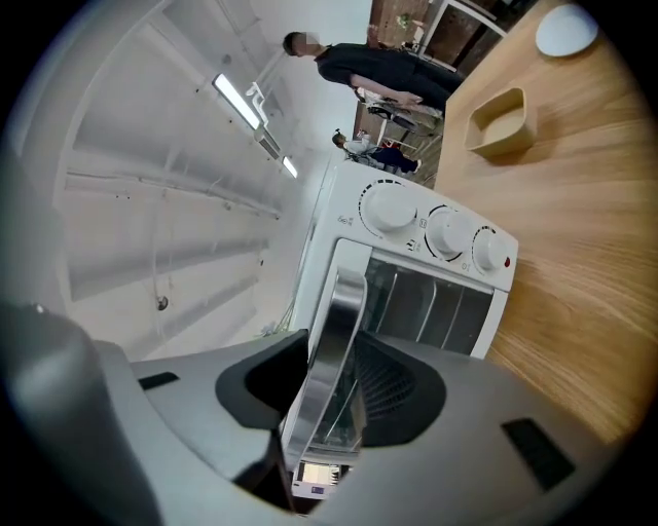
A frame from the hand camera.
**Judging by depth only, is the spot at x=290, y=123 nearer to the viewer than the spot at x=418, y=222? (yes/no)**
no

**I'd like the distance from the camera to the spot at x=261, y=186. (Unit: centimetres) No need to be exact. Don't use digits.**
four hundred one centimetres

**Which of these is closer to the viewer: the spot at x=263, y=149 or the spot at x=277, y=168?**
the spot at x=263, y=149

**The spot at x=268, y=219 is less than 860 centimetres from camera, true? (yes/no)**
yes

